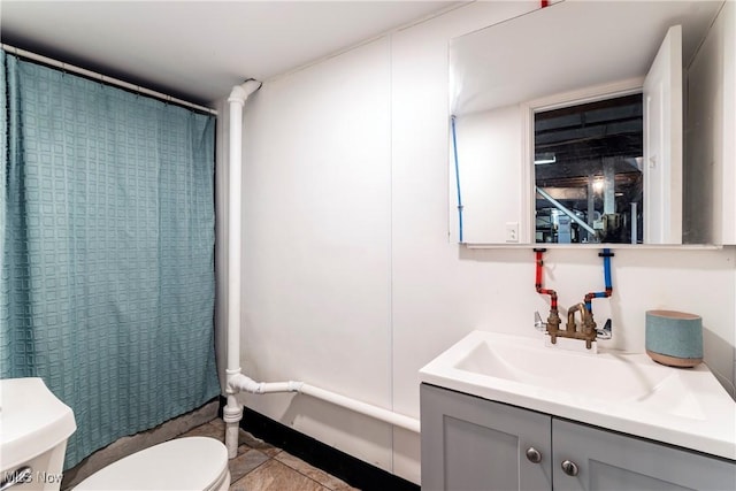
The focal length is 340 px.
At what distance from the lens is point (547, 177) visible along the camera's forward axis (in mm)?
1204

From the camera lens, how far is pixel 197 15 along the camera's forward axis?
1.40 metres

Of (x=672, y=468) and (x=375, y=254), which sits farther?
(x=375, y=254)

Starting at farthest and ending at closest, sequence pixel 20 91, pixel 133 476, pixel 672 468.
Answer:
1. pixel 20 91
2. pixel 133 476
3. pixel 672 468

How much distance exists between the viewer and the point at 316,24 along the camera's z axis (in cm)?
147

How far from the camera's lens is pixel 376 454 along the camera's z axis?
1567 millimetres

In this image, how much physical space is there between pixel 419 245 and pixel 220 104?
1.75 m

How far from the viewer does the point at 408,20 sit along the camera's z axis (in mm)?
1442

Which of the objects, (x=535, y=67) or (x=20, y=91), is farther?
(x=20, y=91)

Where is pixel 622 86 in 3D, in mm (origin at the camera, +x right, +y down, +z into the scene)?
(801, -499, 1076)

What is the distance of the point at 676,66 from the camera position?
994 millimetres

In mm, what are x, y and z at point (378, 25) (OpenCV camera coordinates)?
(47, -952, 1483)

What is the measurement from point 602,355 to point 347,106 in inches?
56.4

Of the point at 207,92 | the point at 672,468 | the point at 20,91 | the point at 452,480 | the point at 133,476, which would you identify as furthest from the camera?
the point at 207,92

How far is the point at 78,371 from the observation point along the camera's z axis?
5.53 ft

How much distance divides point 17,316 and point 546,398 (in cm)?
212

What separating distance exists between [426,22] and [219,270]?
1871mm

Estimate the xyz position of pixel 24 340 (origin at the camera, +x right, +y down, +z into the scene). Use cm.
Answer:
(-156, 43, 155)

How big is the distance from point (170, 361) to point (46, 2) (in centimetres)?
179

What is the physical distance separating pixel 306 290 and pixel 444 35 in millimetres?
1334

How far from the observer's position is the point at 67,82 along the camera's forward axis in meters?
1.65

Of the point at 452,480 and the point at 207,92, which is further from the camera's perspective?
the point at 207,92

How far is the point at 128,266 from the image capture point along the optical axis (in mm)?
1856
